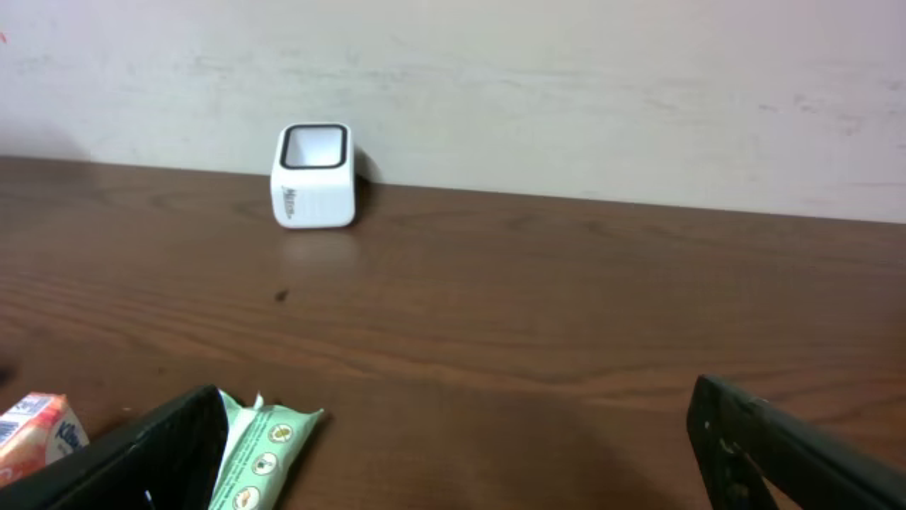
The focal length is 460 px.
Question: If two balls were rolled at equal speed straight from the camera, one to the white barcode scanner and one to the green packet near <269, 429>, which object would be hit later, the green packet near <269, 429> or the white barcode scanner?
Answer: The white barcode scanner.

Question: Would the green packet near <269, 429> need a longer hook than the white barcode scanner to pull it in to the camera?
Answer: No.

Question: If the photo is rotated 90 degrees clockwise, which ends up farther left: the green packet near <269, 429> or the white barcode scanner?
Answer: The green packet.

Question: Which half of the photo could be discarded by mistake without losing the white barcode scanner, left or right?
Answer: Right.

